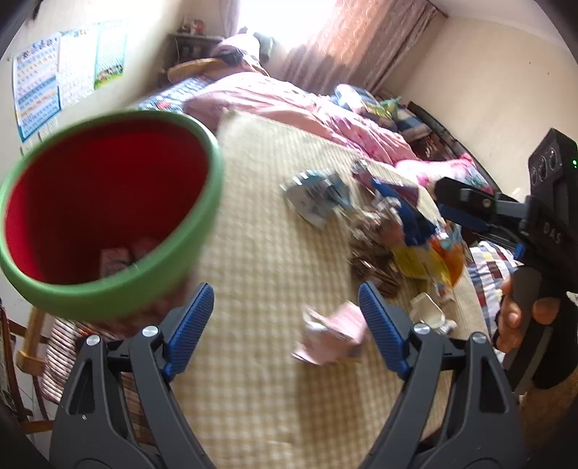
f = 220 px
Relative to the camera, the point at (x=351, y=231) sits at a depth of 271 mm.
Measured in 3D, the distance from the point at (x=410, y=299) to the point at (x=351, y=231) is 125 mm.
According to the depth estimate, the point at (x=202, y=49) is 1920 mm from the camera.
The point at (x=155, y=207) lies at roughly 279 mm from the camera.
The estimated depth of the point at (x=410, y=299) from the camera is 252 mm.
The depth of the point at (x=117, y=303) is 98 mm.
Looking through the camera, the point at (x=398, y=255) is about 280 mm away.
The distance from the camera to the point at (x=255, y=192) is 261 mm.
